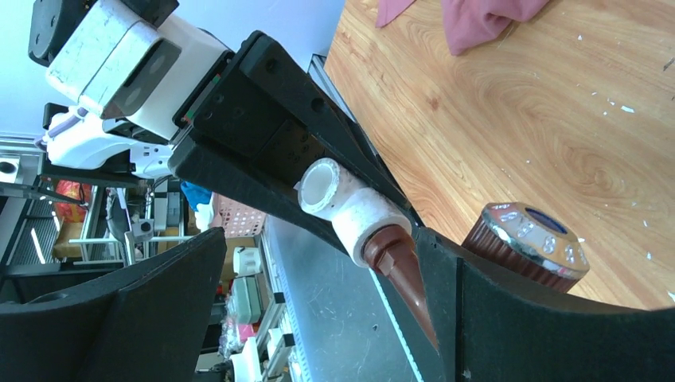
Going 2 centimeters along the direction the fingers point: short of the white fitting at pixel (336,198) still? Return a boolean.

true

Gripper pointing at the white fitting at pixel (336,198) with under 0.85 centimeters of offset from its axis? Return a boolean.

false

